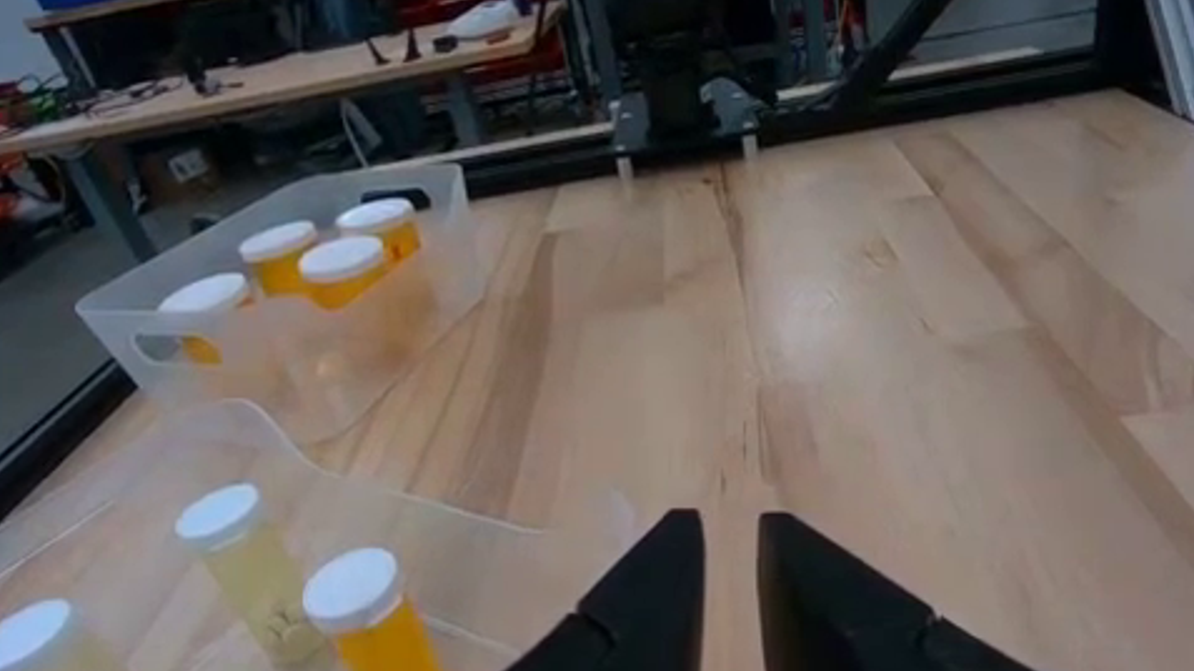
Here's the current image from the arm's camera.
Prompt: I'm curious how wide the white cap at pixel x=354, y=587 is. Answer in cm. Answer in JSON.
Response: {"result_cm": 2.6}

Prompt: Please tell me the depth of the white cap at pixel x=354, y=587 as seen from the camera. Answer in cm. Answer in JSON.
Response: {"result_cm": 22.0}

